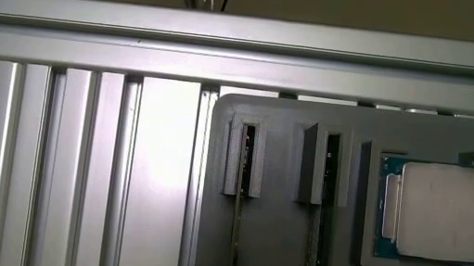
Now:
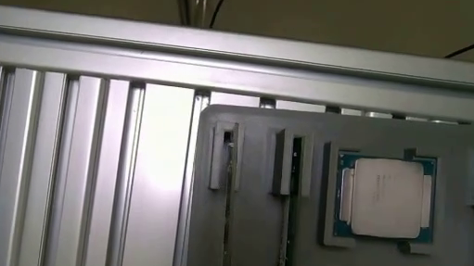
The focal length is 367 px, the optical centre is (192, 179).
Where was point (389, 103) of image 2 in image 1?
[432, 98]
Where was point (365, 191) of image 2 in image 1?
[411, 204]
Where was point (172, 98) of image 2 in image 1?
[174, 93]
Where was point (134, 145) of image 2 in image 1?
[132, 149]
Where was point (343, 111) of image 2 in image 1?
[378, 107]
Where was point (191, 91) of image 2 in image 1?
[197, 85]
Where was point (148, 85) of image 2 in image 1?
[147, 79]
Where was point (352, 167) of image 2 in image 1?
[399, 173]
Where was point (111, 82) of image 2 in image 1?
[104, 75]
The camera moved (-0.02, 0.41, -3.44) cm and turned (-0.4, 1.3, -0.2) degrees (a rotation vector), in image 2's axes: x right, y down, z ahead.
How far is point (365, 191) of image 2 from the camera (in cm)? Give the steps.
In image 1: (411, 204)
Lens distortion: small
Corrected for the turn = (411, 204) rotated by (0.4, -1.3, 0.2) degrees = (400, 202)
Disparity in x = 400 − 365 = 35 px
Pixels from centre = 400 − 192 = 208 px
Depth = (focal length × move right − pixels from centre × move ahead) ÷ disparity = (367 × (-0.02) − 208 × (-3.44)) ÷ 35 = (-7.34 − (-715.52)) ÷ 35 = 708.18 ÷ 35 = 20.2 cm
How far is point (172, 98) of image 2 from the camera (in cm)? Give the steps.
In image 1: (174, 93)
Lens distortion: small
Corrected for the turn = (174, 93) rotated by (0.4, -1.3, 0.2) degrees = (166, 90)
Disparity in y = 90 − 98 = -8 px, too small to triangulate
Depth by eye ≈ 21.8 cm
